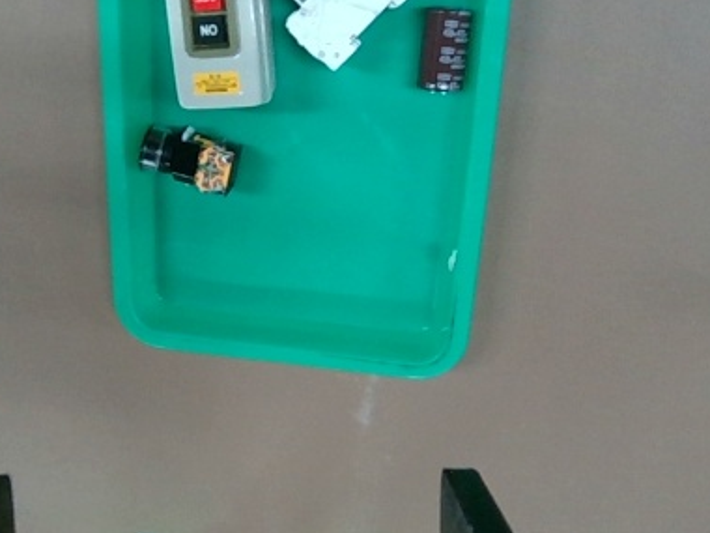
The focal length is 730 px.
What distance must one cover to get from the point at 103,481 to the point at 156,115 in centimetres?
34.5

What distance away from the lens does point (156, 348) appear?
0.585 m

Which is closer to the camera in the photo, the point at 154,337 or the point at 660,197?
the point at 660,197

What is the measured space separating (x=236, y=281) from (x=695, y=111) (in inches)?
13.19

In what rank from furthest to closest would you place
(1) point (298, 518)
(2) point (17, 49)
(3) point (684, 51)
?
(1) point (298, 518) → (2) point (17, 49) → (3) point (684, 51)

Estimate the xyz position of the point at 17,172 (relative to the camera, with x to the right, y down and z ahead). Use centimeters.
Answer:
(-26.2, -7.2, 53.3)

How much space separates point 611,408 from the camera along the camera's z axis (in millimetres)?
568

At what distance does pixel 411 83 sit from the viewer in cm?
48.3

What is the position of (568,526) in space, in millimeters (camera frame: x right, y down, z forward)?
(169, 206, 615)

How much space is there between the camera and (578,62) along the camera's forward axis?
0.470 meters

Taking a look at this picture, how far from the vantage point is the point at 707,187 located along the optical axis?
49.5 cm

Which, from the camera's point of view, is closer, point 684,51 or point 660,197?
point 684,51

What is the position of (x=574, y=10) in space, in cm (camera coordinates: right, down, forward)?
(13.6, -16.0, 45.7)

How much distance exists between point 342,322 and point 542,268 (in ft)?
0.492

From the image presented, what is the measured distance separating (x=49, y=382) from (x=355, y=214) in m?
0.310

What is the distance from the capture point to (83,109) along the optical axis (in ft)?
1.668

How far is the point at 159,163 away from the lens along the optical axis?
1.595 feet

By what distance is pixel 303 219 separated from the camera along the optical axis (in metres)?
0.528

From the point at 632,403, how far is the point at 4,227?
50.0 cm

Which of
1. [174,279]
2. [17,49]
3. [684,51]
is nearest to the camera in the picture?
[684,51]

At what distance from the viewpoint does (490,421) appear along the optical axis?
22.93 inches

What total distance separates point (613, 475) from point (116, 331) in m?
0.406
